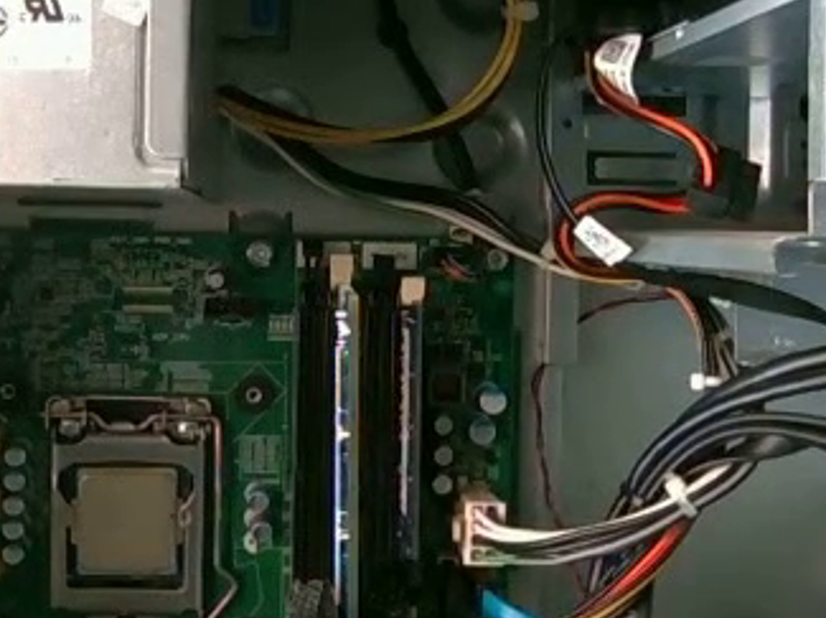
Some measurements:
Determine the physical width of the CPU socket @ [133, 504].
around 4.8 centimeters
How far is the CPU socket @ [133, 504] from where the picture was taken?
around 30.4 centimeters
